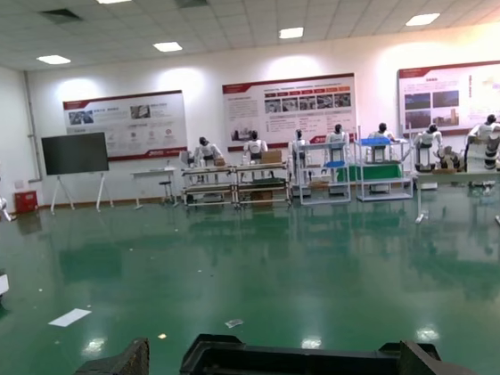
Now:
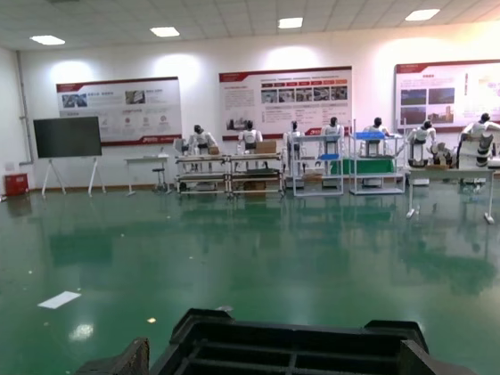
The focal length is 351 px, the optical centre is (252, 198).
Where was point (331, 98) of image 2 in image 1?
[335, 105]
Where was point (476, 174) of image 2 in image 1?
[485, 176]
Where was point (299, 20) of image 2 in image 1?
[300, 29]
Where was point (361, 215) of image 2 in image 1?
[369, 221]
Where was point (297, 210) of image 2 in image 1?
[304, 219]
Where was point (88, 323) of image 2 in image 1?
[99, 340]
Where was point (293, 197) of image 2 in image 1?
[300, 205]
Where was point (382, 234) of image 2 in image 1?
[392, 240]
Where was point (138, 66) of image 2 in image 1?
[142, 81]
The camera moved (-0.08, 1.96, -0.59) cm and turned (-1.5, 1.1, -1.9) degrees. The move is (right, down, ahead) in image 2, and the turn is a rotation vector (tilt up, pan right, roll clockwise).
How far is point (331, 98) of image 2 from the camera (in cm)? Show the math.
In image 1: (335, 105)
Lens distortion: small
Without the rotation = (335, 105) rotated by (1.5, -1.1, 1.9) degrees = (332, 98)
Disparity in x = 332 - 331 = 1 px, too small to triangulate
Depth by eye ≈ 705.5 cm
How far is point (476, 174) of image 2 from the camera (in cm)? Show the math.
In image 1: (485, 176)
Lens distortion: small
Without the rotation = (485, 176) rotated by (1.5, -1.1, 1.9) degrees = (477, 175)
Disparity in x = 477 - 476 = 1 px, too small to triangulate
Depth by eye ≈ 389.2 cm
